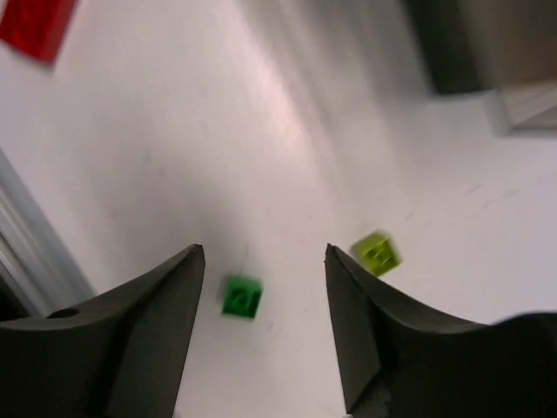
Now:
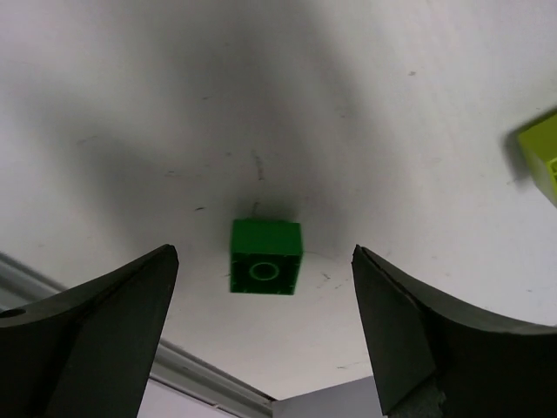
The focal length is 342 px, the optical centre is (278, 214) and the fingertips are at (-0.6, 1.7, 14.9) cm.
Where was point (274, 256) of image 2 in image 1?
[249, 291]
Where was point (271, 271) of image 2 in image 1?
[246, 301]
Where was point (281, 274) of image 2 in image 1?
[250, 304]
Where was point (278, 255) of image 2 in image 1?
[250, 291]
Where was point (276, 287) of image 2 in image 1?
[246, 313]
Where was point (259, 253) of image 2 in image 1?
[242, 288]
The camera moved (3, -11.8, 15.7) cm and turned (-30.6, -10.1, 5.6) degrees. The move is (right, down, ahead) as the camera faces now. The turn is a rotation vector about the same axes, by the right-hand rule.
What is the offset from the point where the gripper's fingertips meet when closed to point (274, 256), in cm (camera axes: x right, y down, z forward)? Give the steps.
Same point in image 1: (249, 291)
Lens distortion: small
Corrected for the turn = (249, 291) rotated by (30.6, 10.1, -5.6) degrees = (309, 103)
Parallax in y = 103 − 256 = -153 px
Pixels from centre = 103 − 214 = -111 px
Depth = (focal length × move down − pixels from centre × move ahead) / parallax = (342 × (-11.8) − (-111) × 15.7) / (-153) = (-4035.6 − (-1742.7)) / (-153) = -2292.9 / (-153) = 15.0 cm
Right of the camera = (x − centre x) × depth / focal length = (274 − 278) × 15.0 / 342 = -0.2 cm
Down from the camera = (y − centre y) × depth / focal length = (256 − 214) × 15.0 / 342 = 1.8 cm
Offset = (right, down, depth) − fingertips = (-0.2, 1.8, 15.0) − (-0.6, 1.7, 14.9) = (0.4, 0.1, 0.1) cm
Between the fingers? yes
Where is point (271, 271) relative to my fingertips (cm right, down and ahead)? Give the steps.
Same point in image 1: (246, 301)
Lens distortion: small
Corrected for the turn = (246, 301) rotated by (30.6, 10.1, -5.6) degrees = (307, 113)
Parallax in y = 113 − 271 = -158 px
Pixels from centre = 113 − 214 = -101 px
Depth = (focal length × move down − pixels from centre × move ahead) / parallax = (342 × (-11.8) − (-101) × 15.7) / (-158) = (-4035.6 − (-1585.7)) / (-158) = -2449.9 / (-158) = 15.5 cm
Right of the camera = (x − centre x) × depth / focal length = (271 − 278) × 15.5 / 342 = -0.3 cm
Down from the camera = (y − centre y) × depth / focal length = (271 − 214) × 15.5 / 342 = 2.6 cm
Offset = (right, down, depth) − fingertips = (-0.3, 2.6, 15.5) − (-0.6, 1.7, 14.9) = (0.3, 0.9, 0.6) cm
Between the fingers? maybe
